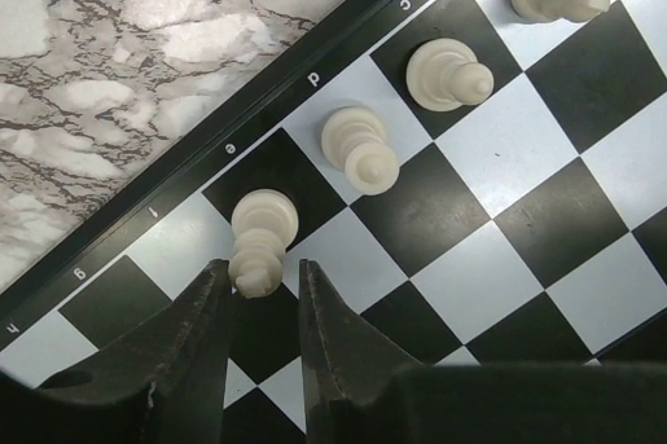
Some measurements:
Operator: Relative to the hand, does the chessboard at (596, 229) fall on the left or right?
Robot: right
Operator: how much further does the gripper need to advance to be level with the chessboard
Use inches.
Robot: about 0.9 inches
